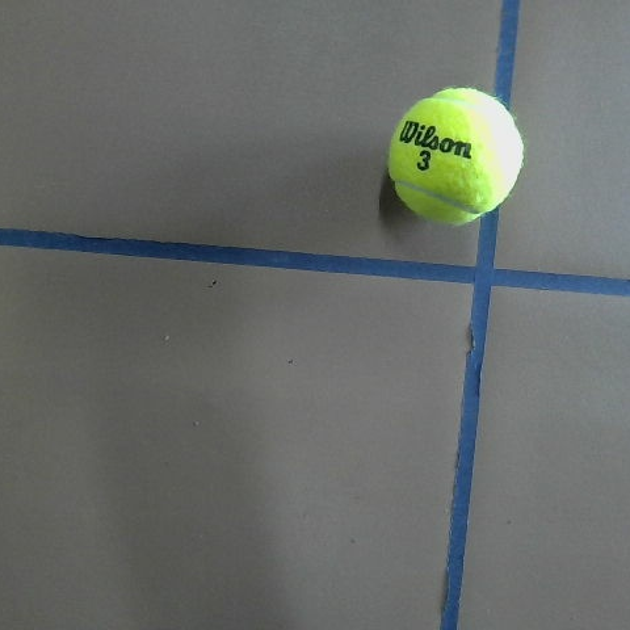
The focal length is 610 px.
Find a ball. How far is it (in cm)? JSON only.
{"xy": [454, 156], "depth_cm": 29.1}
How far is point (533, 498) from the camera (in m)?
0.365
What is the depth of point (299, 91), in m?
0.353
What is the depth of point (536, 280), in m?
0.359
